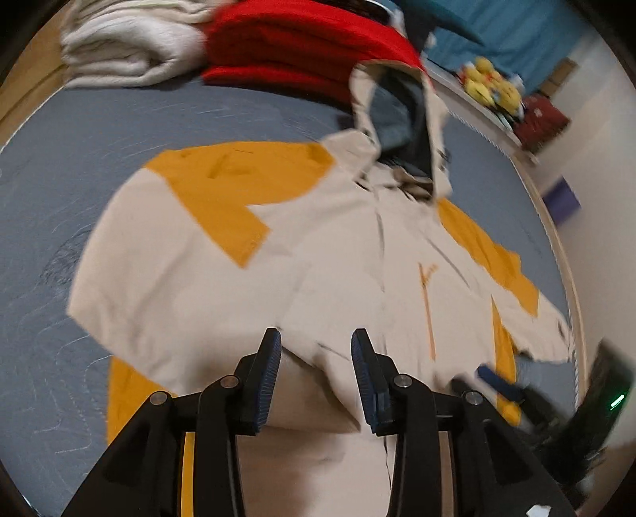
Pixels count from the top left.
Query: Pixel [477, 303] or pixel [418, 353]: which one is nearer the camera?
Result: pixel [418, 353]
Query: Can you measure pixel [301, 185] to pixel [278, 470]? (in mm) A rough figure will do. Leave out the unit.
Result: 329
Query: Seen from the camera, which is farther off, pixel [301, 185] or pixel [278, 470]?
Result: pixel [301, 185]
